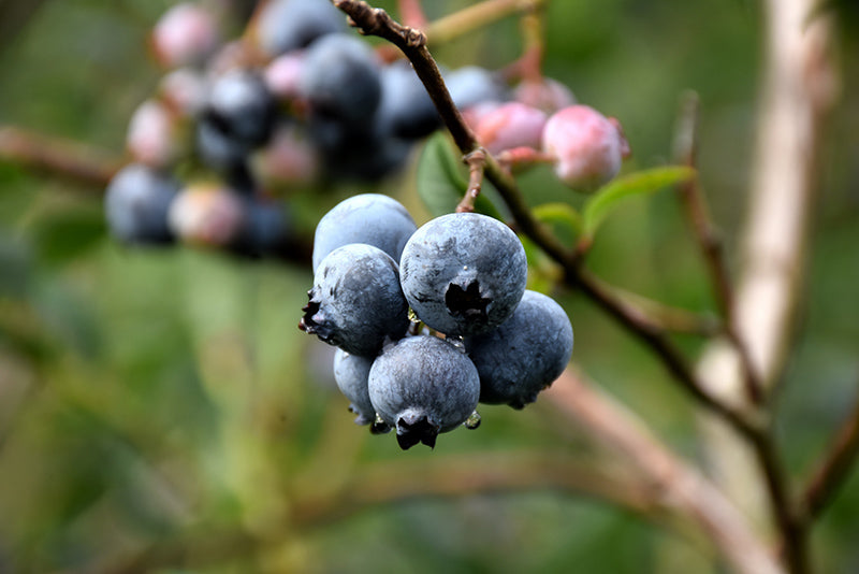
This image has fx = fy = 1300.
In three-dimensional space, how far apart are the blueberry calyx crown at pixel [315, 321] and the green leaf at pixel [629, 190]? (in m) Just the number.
0.057

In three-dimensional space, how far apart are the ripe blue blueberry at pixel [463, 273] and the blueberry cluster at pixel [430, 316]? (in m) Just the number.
0.007

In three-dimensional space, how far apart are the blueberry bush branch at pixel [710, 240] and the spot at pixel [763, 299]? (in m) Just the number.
0.082

